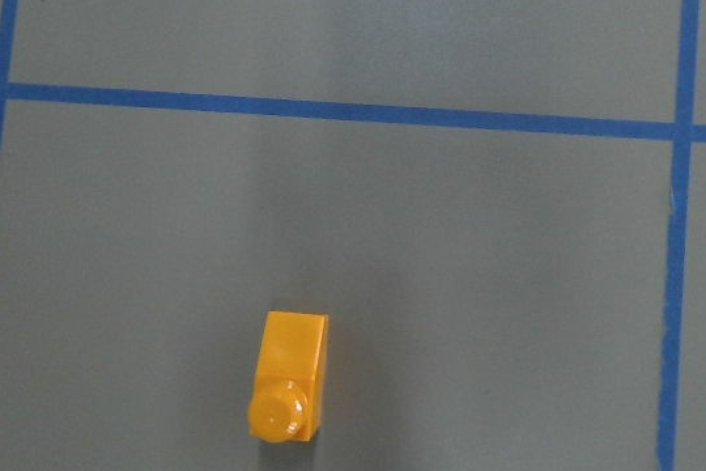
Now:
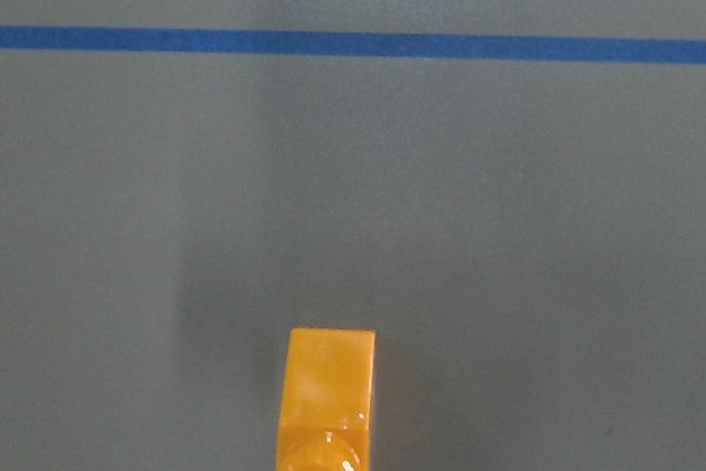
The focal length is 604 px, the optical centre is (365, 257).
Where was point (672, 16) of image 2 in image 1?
[552, 99]
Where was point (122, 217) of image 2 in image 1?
[157, 228]
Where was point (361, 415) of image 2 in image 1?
[310, 370]
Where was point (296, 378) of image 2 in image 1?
[269, 344]
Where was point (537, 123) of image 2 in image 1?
[450, 173]
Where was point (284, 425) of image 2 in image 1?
[259, 374]
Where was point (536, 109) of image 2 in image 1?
[450, 163]
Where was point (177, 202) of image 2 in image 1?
[195, 219]
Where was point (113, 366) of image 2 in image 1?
[148, 331]
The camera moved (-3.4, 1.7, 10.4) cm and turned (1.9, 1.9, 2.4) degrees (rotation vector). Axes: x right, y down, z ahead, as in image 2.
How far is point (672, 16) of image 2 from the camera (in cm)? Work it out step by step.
Same point in image 1: (552, 99)
Lens distortion: small
Without the rotation = (552, 99) rotated by (-1.9, -1.9, -2.4) degrees = (523, 114)
Disparity in x = 523 - 672 = -149 px
Pixels from centre = 523 - 365 = 158 px
Depth = (focal length * move right - pixels from centre * move ahead) / disparity = (604 * (-3.4) - 158 * 10.4) / (-149) = (-2053.6 - 1643.2) / (-149) = -3696.8 / (-149) = 24.8 cm
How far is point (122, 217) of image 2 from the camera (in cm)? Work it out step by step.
Same point in image 1: (157, 228)
Lens distortion: small
Without the rotation = (157, 228) rotated by (-1.9, -1.9, -2.4) degrees = (134, 257)
Disparity in y = 257 - 217 = 40 px
Pixels from centre = 257 - 257 = 0 px
Depth = (focal length * move down - pixels from centre * move ahead) / disparity = (604 * 1.7 - 0 * 10.4) / 40 = (1026.8 - 0) / 40 = 1026.8 / 40 = 25.7 cm
